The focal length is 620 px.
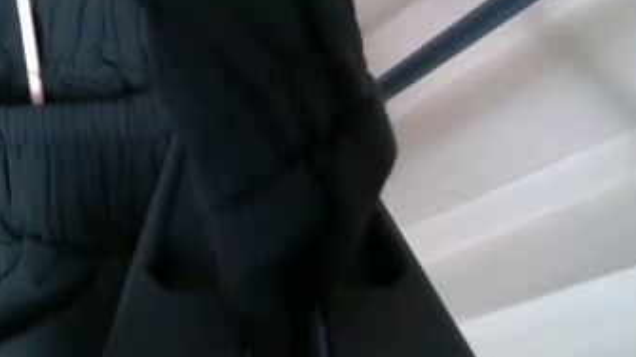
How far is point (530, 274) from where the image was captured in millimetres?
835

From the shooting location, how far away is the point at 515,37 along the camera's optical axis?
0.71 metres

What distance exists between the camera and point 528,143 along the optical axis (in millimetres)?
752

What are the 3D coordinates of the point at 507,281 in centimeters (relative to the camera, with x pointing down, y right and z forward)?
(13.0, 23.8, 85.8)

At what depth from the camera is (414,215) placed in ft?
2.87

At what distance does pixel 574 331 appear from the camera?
2.784ft

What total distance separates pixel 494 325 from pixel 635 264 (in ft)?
0.67

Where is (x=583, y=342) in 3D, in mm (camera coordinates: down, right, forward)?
(200, 322, 849)

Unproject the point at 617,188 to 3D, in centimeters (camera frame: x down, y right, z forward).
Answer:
(0.8, 31.9, 73.4)

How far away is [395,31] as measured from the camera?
0.72 meters

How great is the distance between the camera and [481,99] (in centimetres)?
75.8

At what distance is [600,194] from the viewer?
2.448ft

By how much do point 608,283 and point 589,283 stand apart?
0.02 metres

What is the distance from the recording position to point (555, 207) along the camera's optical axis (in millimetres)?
778

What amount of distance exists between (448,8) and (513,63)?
0.331 feet
